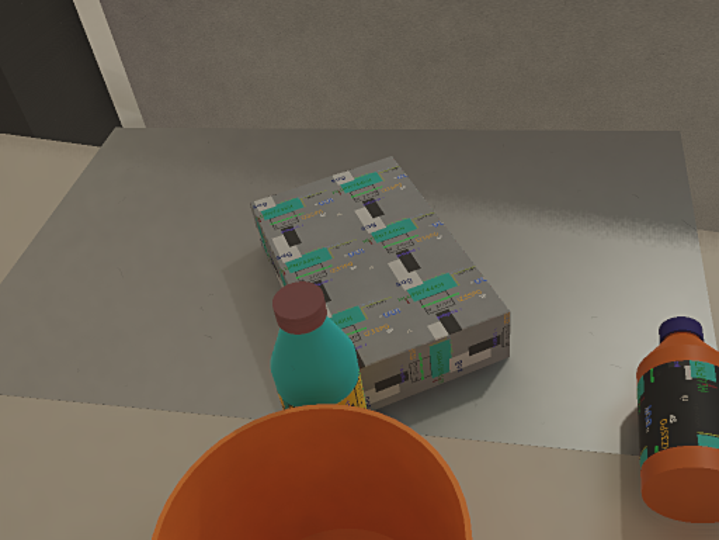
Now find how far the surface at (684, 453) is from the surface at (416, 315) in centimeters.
Approx. 20.7 centimetres.
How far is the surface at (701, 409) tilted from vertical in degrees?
Approx. 88 degrees.
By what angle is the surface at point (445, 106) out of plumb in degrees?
Approx. 0 degrees.
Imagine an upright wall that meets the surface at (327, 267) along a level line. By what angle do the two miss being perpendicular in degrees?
Approx. 0 degrees.
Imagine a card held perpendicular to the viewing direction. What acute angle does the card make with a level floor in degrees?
Approx. 47 degrees.
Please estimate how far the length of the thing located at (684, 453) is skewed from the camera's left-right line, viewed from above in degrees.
Approx. 78 degrees.
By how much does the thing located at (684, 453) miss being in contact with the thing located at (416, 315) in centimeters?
Approx. 9.5 centimetres.
